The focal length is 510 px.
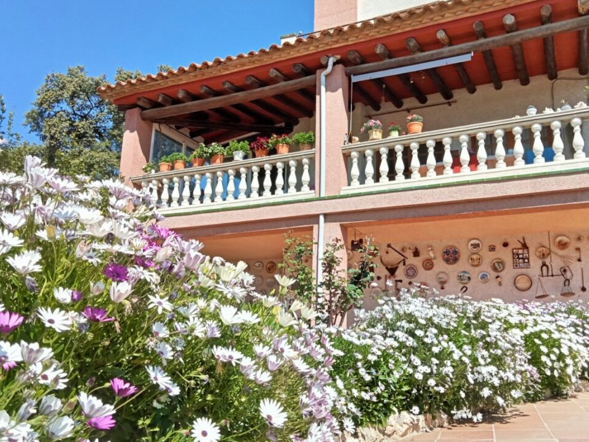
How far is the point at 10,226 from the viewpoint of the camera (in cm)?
145

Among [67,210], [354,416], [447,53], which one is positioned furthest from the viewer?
[447,53]

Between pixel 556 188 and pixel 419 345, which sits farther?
pixel 556 188

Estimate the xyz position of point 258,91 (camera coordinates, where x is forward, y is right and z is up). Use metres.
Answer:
(8.89, -0.62, 2.27)

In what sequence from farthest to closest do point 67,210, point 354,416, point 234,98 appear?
point 234,98 > point 354,416 > point 67,210

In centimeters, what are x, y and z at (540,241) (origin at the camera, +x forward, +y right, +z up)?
(811, 402, -34)

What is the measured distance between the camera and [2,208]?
168cm

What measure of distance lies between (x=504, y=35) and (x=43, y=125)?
18.0 meters

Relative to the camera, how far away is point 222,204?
336 inches

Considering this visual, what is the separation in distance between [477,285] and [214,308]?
24.0 feet

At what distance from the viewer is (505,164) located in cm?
698

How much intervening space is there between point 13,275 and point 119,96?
8867 mm

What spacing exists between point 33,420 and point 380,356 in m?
3.46

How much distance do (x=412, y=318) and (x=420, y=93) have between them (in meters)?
6.08

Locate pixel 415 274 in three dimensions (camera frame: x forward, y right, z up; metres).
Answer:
(8.83, 2.13, -0.93)

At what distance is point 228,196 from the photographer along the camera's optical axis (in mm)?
8590

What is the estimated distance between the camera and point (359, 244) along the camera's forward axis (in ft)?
27.0

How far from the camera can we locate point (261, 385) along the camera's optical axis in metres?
1.69

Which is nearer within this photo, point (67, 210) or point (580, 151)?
point (67, 210)

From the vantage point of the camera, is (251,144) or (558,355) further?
(251,144)

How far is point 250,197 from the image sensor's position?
27.7ft

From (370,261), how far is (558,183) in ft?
8.59

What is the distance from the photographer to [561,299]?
7.81 meters
